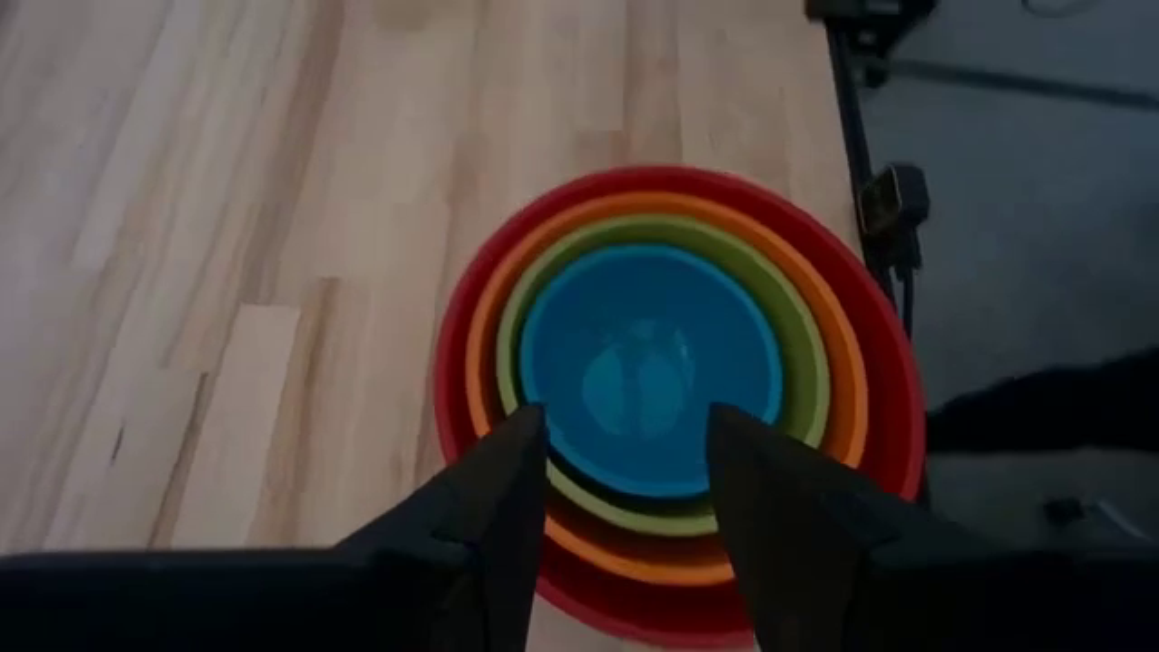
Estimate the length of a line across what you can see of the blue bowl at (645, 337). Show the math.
Real size ≈ 14.6 cm
Edge pixels: (561, 455), (732, 279)
Apparent size = sqrt((732 - 561)^2 + (455 - 279)^2) = 245 px
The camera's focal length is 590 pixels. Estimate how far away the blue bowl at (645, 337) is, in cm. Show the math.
Depth = focal length * real size / apparent size = 590 * 14.6 / 245 = 35.2 cm
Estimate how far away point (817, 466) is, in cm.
7.9
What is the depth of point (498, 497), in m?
0.069
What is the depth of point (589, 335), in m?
0.367
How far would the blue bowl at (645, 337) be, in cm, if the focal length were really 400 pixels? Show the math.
Depth = focal length * real size / apparent size = 400 * 14.6 / 245 = 23.8 cm
